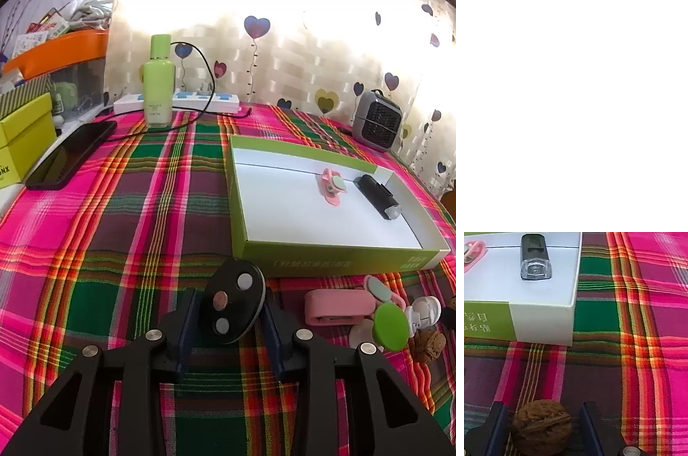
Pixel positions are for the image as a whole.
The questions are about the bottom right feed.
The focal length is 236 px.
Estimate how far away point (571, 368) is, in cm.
14.6
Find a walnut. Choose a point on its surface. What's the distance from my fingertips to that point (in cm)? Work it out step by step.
Where the fingertips would meet: at (542, 413), depth ≈ 12.9 cm
Walnut: at (541, 428), depth ≈ 10.3 cm
Ahead = object depth - fingertip depth = 10.3 - 12.9 = -2.6 cm
Right of the fingertips ≈ -0.1 cm
Down from the fingertips ≈ -0.1 cm
Distance = sqrt(ahead^2 + right^2 + down^2) = sqrt((-2.6)^2 + (-0.1)^2 + (-0.1)^2) = 2.6 cm
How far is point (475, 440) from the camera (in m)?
0.09
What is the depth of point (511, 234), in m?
0.24
